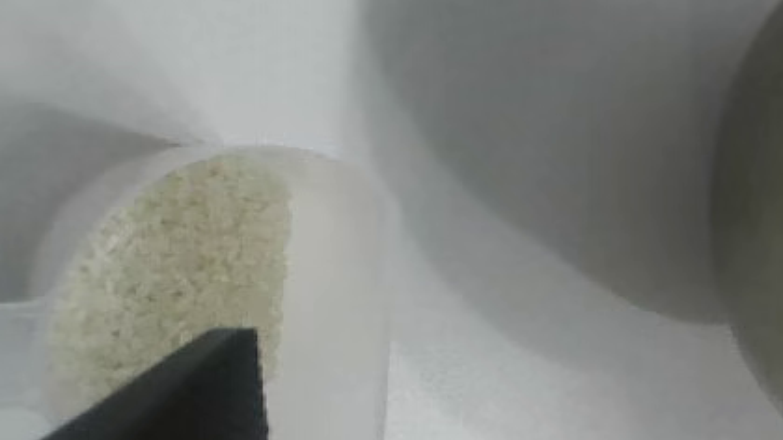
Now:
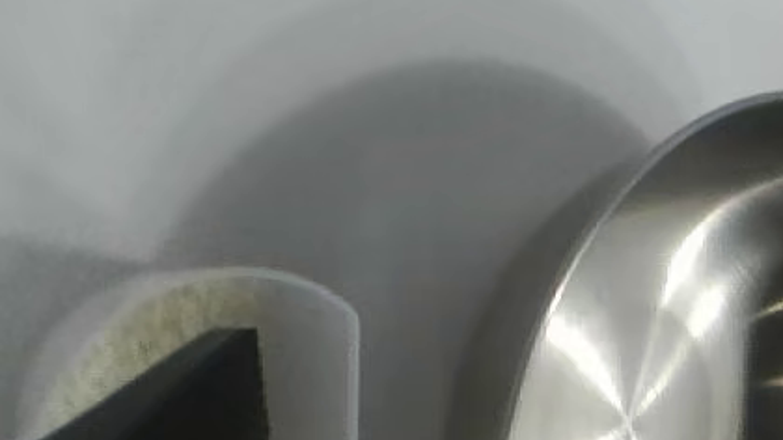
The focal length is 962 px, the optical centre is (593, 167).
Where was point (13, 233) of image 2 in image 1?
[26, 108]
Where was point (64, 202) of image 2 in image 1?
[79, 79]
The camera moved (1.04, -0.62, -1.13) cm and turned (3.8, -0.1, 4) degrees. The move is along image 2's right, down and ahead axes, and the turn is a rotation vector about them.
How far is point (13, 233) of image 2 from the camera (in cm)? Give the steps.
In image 1: (26, 108)
Lens distortion: small
Without the rotation = (26, 108) rotated by (-3.8, 0.1, -4) degrees = (28, 211)
Parallax in y = 211 - 233 = -22 px
Pixels from centre = 211 - 167 = 44 px
Depth = (focal length × move down - pixels from centre × move ahead) / parallax = (962 × (-0.62) - 44 × (-1.13)) / (-22) = (-596.44 - (-49.72)) / (-22) = -546.72 / (-22) = 24.9 cm
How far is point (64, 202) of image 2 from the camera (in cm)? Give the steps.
In image 1: (79, 79)
Lens distortion: small
Without the rotation = (79, 79) rotated by (-3.8, 0.1, -4) degrees = (80, 179)
Parallax in y = 179 - 202 = -23 px
Pixels from centre = 179 - 167 = 12 px
Depth = (focal length × move down - pixels from centre × move ahead) / parallax = (962 × (-0.62) - 12 × (-1.13)) / (-23) = (-596.44 - (-13.56)) / (-23) = -582.88 / (-23) = 25.3 cm
